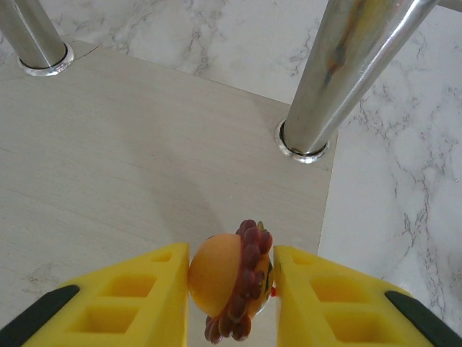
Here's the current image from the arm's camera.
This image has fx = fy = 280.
Distance from the claw tips to the silver leg at <362, 34> is estimated at 85 millimetres.
Measured from the fingertips, the small figurine is 15 millimetres away.
